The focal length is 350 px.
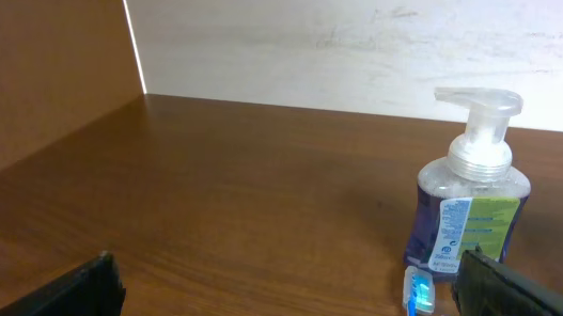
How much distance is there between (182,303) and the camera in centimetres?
29.9

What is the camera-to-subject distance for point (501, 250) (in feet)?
0.906

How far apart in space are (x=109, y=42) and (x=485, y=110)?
26.57 inches

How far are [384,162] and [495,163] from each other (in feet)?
0.793

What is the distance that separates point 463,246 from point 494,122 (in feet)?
0.344

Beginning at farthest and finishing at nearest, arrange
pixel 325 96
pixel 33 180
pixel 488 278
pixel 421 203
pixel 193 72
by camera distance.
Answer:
pixel 193 72
pixel 325 96
pixel 33 180
pixel 421 203
pixel 488 278

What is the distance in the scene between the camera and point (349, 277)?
1.027ft

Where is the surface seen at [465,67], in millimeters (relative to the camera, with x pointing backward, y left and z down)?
(-533, -291, -143)

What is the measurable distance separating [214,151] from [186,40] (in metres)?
0.282

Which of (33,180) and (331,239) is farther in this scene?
(33,180)

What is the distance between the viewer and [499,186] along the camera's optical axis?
245 mm

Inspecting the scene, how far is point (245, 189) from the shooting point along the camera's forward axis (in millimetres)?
440

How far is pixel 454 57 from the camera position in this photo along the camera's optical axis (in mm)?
531

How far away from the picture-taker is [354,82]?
23.92 inches

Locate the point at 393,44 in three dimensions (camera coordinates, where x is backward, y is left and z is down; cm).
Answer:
(-55.3, -18.3, -18.5)

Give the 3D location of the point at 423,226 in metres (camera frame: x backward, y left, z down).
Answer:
(-0.280, -0.116, 0.056)

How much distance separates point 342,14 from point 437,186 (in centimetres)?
39.5

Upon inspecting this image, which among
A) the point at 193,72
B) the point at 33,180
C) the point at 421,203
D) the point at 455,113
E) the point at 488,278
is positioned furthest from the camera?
the point at 193,72

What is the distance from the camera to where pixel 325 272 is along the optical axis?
0.319 metres

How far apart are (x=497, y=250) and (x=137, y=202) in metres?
0.383

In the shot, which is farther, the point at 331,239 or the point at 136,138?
the point at 136,138

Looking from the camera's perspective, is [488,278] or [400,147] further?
[400,147]

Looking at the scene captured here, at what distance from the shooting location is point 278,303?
0.962 feet
